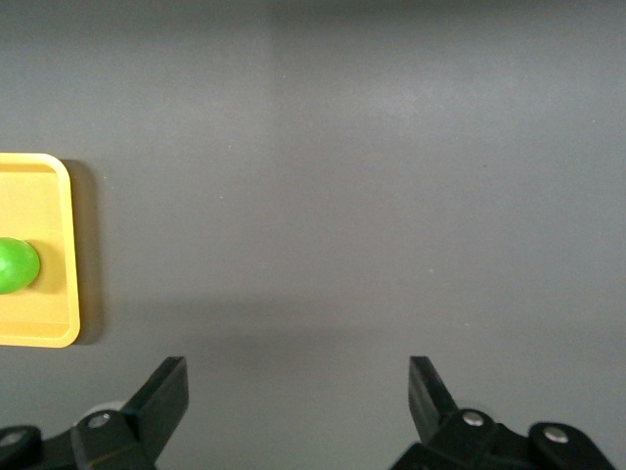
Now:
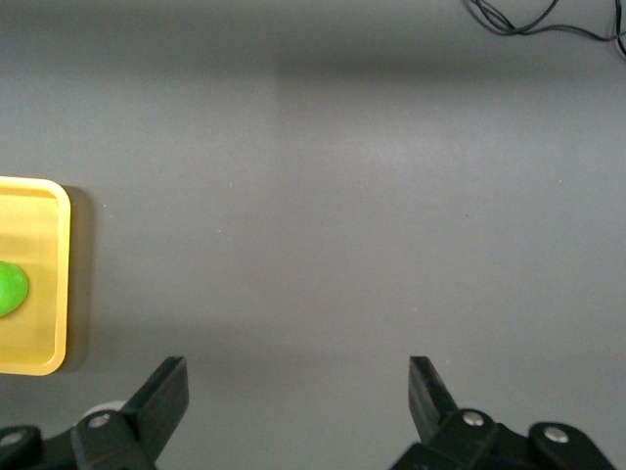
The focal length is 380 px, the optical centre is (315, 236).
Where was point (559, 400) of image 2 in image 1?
[594, 363]
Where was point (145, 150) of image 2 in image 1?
[139, 116]
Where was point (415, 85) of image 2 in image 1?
[422, 22]
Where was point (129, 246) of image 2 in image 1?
[132, 217]
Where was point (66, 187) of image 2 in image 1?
[64, 161]
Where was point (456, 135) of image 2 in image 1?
[471, 76]
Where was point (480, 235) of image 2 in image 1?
[501, 187]
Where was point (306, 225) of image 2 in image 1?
[310, 186]
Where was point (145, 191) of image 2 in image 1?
[143, 159]
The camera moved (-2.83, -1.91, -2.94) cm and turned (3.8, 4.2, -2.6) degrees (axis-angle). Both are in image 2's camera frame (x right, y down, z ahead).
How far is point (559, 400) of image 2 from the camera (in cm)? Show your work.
In image 1: (594, 363)
Lens distortion: small
With the camera's turn undone = (594, 363) rotated by (-3.8, -4.2, 2.6) degrees = (553, 396)
Disparity in x = 553 - 559 = -6 px, too small to triangulate
Depth by eye: about 53.3 cm
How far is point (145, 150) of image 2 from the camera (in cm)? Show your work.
In image 1: (139, 116)
Lens distortion: small
With the camera's turn undone = (139, 116) rotated by (-3.8, -4.2, 2.6) degrees = (113, 131)
Disparity in x = 113 - 145 = -32 px
Pixels from centre = 113 - 315 = -202 px
Depth = (focal length * move right - pixels from centre * move ahead) / disparity = (380 * (-2.83) - (-202) * (-2.94)) / (-32) = (-1075.4 - 593.88) / (-32) = -1669.28 / (-32) = 52.2 cm
